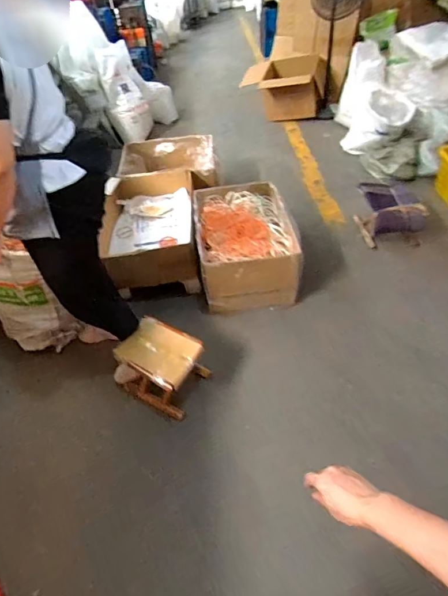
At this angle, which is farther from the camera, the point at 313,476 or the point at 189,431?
the point at 189,431

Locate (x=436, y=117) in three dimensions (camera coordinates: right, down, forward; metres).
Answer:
(1.259, -1.080, 2.170)

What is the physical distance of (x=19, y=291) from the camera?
144.8cm

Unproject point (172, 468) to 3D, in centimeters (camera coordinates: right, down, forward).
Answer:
(-19.3, 62.3, 146.6)

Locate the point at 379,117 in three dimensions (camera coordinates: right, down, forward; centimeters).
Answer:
(100.3, -117.6, 234.6)

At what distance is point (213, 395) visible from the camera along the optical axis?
1.551 metres

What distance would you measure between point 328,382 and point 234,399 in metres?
0.379

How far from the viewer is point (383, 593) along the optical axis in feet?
4.006

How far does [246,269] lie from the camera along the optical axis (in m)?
1.603

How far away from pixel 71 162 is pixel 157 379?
751 mm

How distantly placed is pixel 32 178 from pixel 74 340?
89.5 centimetres

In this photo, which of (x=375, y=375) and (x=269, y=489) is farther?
(x=375, y=375)

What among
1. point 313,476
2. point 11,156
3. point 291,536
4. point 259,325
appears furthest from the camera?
point 259,325

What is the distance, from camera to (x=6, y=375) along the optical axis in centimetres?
162.2

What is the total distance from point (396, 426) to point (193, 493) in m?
0.768

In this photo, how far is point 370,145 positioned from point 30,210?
6.972ft

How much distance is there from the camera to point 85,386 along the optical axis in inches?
61.72

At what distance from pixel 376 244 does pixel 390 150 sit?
2.423ft

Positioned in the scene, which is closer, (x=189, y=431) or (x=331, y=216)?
(x=189, y=431)

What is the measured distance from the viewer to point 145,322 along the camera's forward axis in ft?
4.833

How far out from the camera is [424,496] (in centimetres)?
134.6

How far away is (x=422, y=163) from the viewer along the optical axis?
240.3cm

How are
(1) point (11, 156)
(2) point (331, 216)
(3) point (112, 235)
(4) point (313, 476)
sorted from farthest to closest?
(2) point (331, 216) > (3) point (112, 235) > (1) point (11, 156) > (4) point (313, 476)
